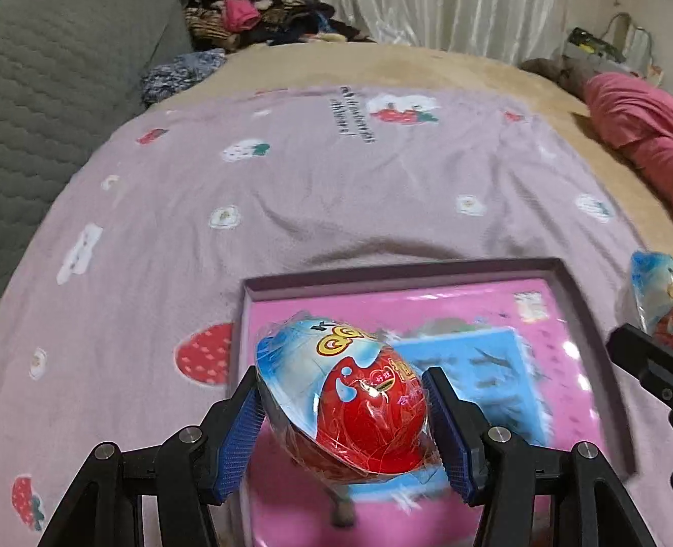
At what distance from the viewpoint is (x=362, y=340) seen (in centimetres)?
9.5

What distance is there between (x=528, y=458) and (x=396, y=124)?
19.82 inches

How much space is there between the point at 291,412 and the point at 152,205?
1.212ft

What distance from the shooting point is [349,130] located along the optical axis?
0.445m

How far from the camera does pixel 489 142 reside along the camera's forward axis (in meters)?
0.438

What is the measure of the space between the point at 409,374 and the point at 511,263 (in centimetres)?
22.4

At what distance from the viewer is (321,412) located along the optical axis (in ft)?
0.256

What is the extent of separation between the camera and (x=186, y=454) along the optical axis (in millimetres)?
61

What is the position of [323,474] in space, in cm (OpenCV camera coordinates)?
(-0.4, 5.9, 7.9)

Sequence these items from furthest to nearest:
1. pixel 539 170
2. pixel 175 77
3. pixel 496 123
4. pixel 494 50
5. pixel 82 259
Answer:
pixel 494 50 → pixel 175 77 → pixel 496 123 → pixel 539 170 → pixel 82 259

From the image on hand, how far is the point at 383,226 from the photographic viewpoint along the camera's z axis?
12.07 inches

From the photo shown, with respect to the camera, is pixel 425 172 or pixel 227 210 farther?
pixel 425 172

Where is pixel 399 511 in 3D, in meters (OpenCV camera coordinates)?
(0.041, 0.157, 0.161)

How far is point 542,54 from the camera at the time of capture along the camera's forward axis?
1.775 metres

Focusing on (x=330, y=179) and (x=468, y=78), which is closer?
(x=330, y=179)

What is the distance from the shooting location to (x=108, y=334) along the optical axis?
0.239m

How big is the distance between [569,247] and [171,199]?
0.487 metres

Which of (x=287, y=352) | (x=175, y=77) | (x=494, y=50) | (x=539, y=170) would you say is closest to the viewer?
(x=287, y=352)

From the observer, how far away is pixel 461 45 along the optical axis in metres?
1.788

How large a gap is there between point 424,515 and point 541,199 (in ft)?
1.255

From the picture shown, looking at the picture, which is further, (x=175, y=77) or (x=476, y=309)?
(x=175, y=77)

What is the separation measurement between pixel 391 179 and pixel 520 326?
0.220 metres

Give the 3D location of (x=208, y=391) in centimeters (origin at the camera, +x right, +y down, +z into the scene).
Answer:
(-10.1, 9.0, 21.7)
